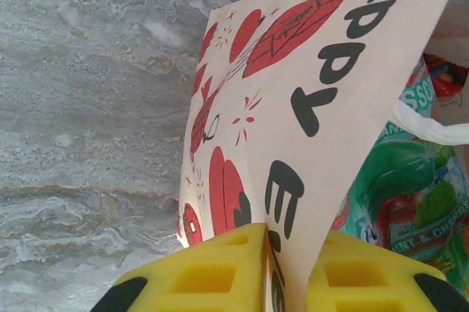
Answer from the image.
Q1. How far must the jaws travel forward to reach the level of the green packet near <404, 205>, in centimetres?
A1. 5.5 centimeters

Q2. Given the gripper's current pointing direction, how far ahead of the fingertips is the paper bag near <306, 64>, in centimetres?
A2. 2.3 centimeters

Q3. Alignment to the paper bag near <306, 64>, two components please: lateral and vertical. In centimetres, please.
A3. right: 0.8 centimeters / up: 4.1 centimeters

Q4. Does the green packet near <404, 205> lie on the left-hand or right-hand side of the gripper?
A4. right

